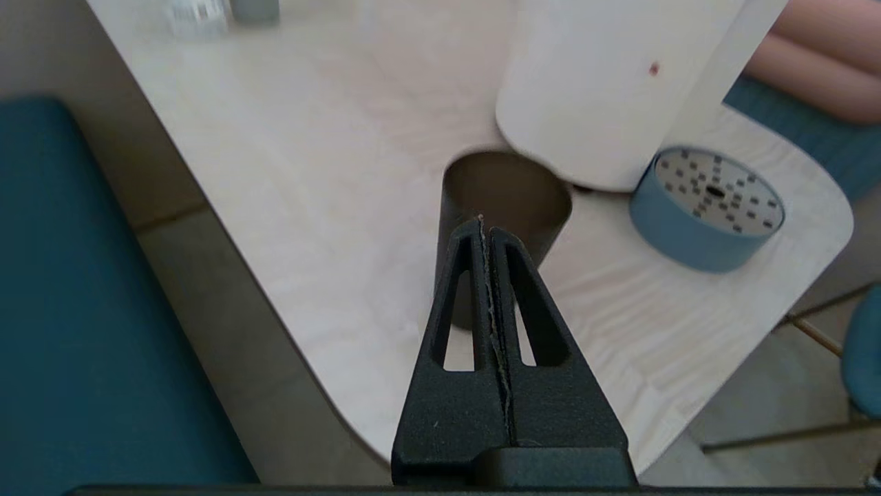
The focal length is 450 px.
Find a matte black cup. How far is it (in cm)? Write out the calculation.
Location: (503, 188)
Edge pixels: (440, 216), (563, 224)
Size in the image = √((563 - 440)² + (224 - 216)²) = 123 px
True size ≈ 7.7 cm
Distance = focal length × true size / size in the image = 450 × 7.7 / 123 = 28.2 cm
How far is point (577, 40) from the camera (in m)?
0.370
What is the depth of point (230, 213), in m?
0.380
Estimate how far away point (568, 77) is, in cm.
39.0
